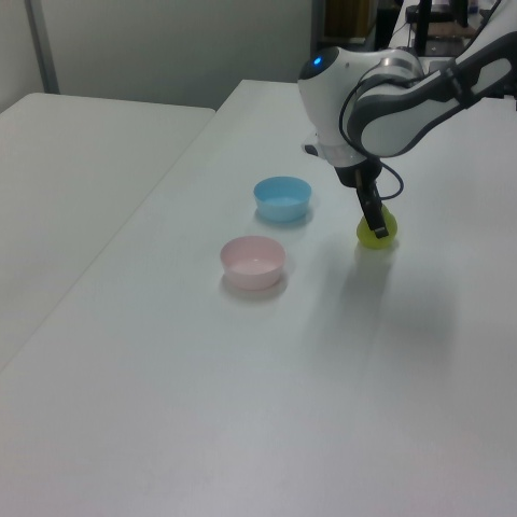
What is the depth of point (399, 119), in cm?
89.2
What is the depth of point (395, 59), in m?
0.960
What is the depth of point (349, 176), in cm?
109.6
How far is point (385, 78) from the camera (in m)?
0.934
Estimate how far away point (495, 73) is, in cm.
83.7
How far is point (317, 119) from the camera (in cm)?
102.1
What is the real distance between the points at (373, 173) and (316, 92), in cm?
19.1
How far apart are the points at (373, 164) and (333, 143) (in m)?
0.087
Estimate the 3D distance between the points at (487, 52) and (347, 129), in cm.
24.8
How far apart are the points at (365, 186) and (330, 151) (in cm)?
9.5
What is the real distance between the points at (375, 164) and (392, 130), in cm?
19.1
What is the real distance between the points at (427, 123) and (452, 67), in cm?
8.0
